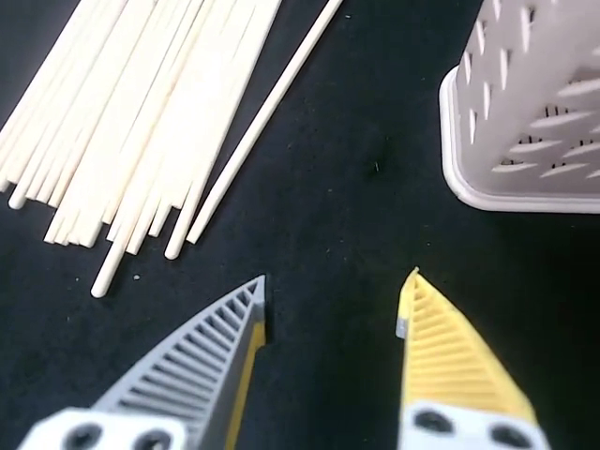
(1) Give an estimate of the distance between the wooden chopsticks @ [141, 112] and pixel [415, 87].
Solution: 13.0 centimeters.
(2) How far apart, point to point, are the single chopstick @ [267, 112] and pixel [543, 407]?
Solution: 16.0 centimeters.
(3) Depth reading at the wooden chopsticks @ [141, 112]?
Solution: 20.5 centimeters.
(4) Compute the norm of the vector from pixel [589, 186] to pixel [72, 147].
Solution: 21.7 centimeters.
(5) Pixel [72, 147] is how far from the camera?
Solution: 20.2 centimeters.
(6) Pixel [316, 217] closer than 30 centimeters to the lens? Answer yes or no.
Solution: Yes.
